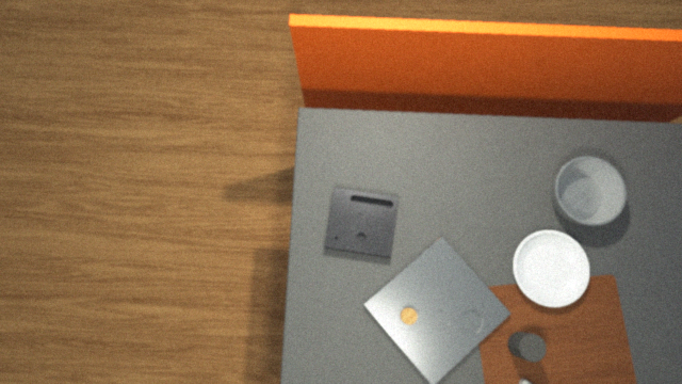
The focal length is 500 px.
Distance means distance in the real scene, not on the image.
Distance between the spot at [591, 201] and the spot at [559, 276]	6.0 inches
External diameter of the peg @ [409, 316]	1.1 inches
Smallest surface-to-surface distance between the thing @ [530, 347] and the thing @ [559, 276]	2.1 inches
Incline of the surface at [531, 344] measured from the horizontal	0 degrees
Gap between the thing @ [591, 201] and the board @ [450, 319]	7.2 inches
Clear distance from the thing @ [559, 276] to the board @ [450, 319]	1.6 inches
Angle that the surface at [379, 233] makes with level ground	0 degrees
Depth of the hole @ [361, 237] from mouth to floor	0.4 inches
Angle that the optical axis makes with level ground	78 degrees
